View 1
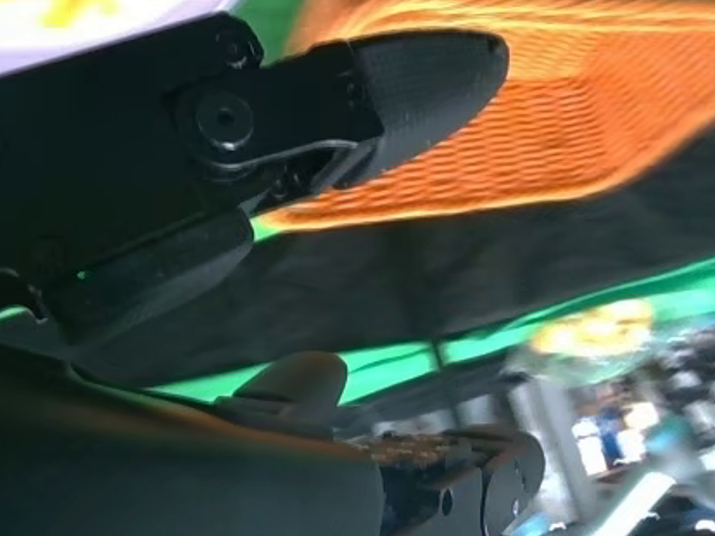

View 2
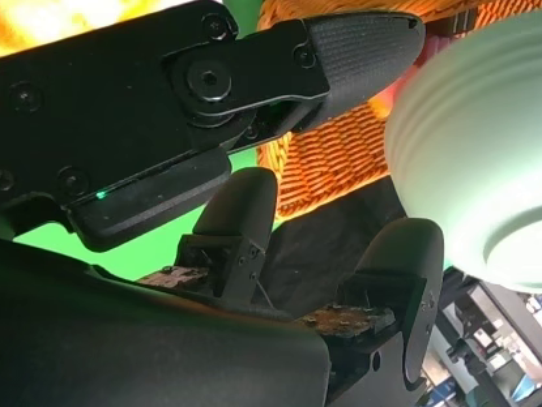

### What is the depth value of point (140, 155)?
7.8 cm

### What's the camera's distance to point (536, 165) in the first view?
47.9 cm

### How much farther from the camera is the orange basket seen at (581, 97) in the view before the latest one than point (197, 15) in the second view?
40.9 cm

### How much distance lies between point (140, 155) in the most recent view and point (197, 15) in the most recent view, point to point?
2.6 cm

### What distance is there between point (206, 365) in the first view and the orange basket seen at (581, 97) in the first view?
58.6 cm

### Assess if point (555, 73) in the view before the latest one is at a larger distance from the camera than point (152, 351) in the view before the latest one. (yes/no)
no

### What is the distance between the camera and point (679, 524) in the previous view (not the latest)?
541.2 cm

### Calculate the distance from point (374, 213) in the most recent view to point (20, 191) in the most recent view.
90.1 cm

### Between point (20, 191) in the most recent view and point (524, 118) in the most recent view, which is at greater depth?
point (524, 118) in the most recent view

